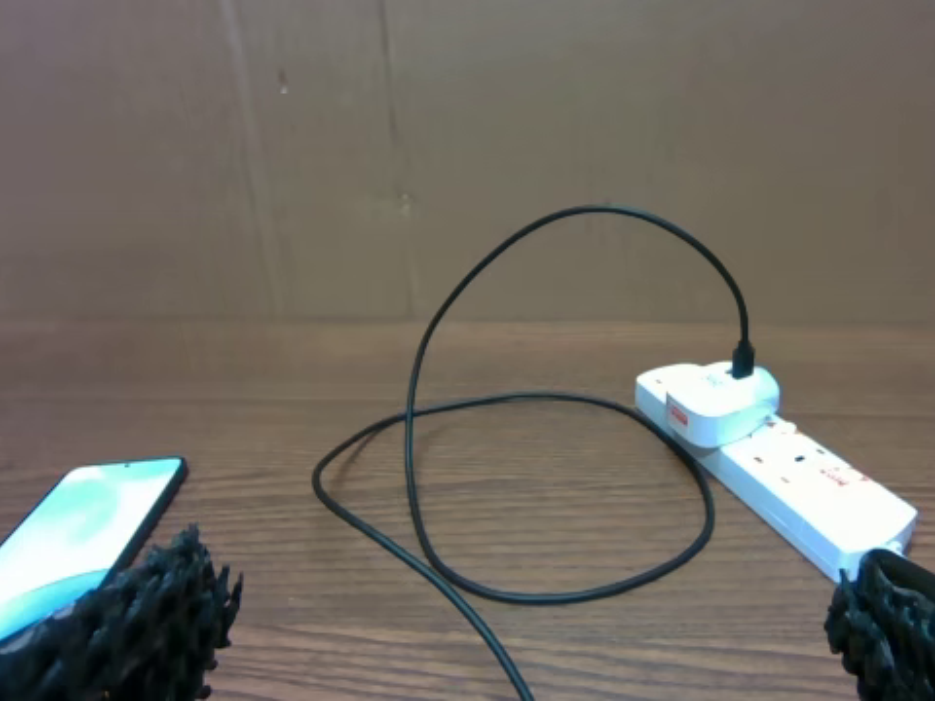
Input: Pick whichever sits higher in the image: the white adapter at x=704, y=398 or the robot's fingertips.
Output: In the image, the white adapter at x=704, y=398 appears higher than the robot's fingertips.
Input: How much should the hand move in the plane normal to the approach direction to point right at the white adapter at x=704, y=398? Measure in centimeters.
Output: Go 9.4 cm to the right and 11.7 cm down.
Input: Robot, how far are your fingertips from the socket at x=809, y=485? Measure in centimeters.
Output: My estimate: 29.9 cm.
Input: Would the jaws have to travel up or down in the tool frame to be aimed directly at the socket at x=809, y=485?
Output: In the tool frame, the vertical direction toward the socket at x=809, y=485 is down.
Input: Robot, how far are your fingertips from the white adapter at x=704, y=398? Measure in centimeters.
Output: My estimate: 30.6 cm.
